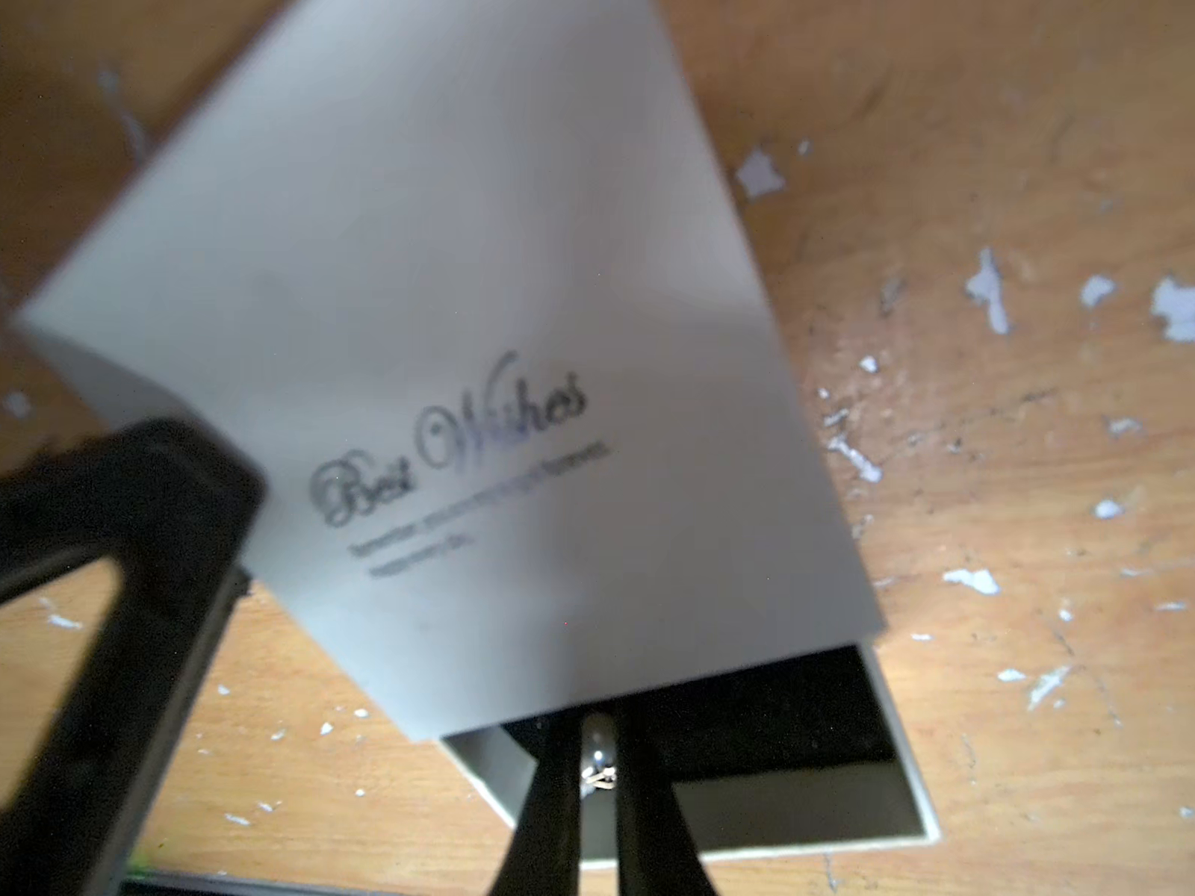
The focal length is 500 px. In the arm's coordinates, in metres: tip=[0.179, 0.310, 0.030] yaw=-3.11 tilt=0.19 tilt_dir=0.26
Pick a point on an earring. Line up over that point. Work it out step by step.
Earring: at (598, 773)
Going straight down, the gripper lands at: (604, 736)
Gap right in the picture ≈ -0.001 m
Gap up in the picture ≈ -0.011 m
Picture right, in the arm's axes = (cos(yaw), sin(yaw)) = (cos(-3.11), sin(-3.11)) = (-1.000, -0.032)
Picture up, in the arm's axes = (-sin(yaw), cos(yaw)) = (0.032, -1.000)
Move = gap right × picture right + gap up × picture up = -0.001 × (-1.000, -0.032) + (-0.011) × (0.032, -1.000) = (0.001, 0.011) m
New position = tip + move = (0.179, 0.310) + (0.001, 0.011) = (0.180, 0.321) m
Length of the move = √(0.001² + 0.011²) = 0.011 m
Lined up before moving (within 0.02 m)? 0.011 < 0.02, so yes
